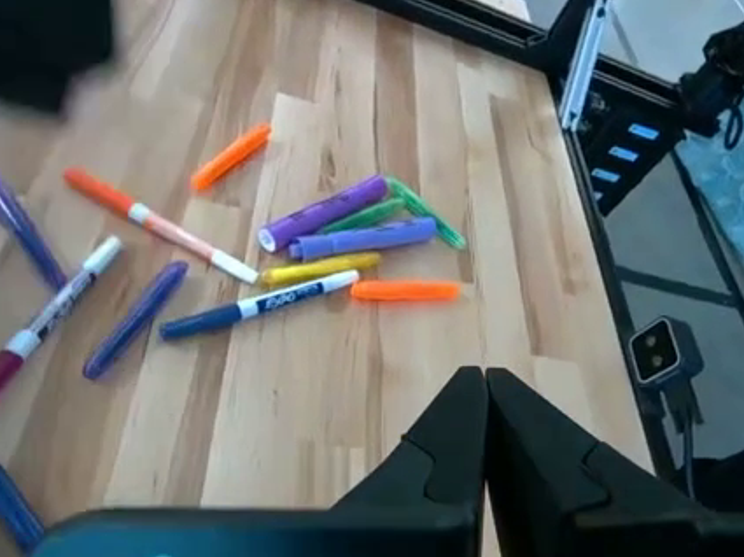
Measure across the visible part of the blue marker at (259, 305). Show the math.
Physical size ≈ 13.3 cm
Endpoints: (161, 335), (358, 277)
Size in pixels = sqrt((358 - 161)^2 + (335 - 277)^2) = 205 px
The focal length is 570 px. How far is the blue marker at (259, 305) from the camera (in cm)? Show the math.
Distance from the camera = focal length * physical size / size in pixels = 570 * 13.3 / 205 = 37.0 cm
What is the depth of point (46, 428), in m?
0.280
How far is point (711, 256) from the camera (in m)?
2.372
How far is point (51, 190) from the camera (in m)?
0.353
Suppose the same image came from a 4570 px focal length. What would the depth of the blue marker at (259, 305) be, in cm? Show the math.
Distance from the camera = focal length * physical size / size in pixels = 4570 * 13.3 / 205 = 296.5 cm
